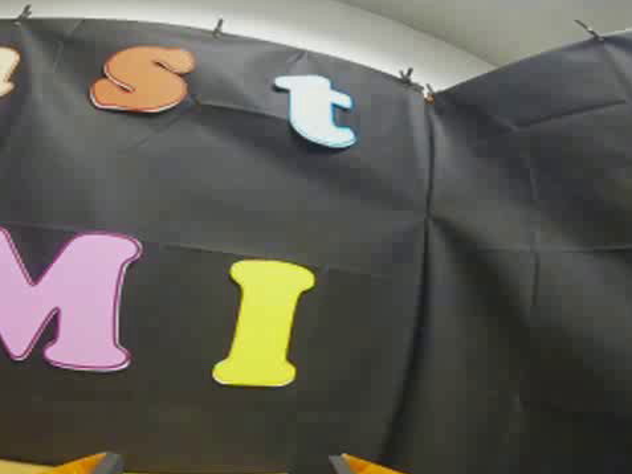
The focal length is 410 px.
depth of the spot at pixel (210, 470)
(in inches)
The depth is 25.9in.

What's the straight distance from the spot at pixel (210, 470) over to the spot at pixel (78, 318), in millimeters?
441mm

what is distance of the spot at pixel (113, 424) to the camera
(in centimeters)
59.7cm or so.

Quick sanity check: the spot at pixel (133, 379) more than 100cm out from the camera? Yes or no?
No.

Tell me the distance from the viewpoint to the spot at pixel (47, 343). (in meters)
About 0.573m from the camera.

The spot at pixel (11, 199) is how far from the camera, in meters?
Its depth is about 0.586m.

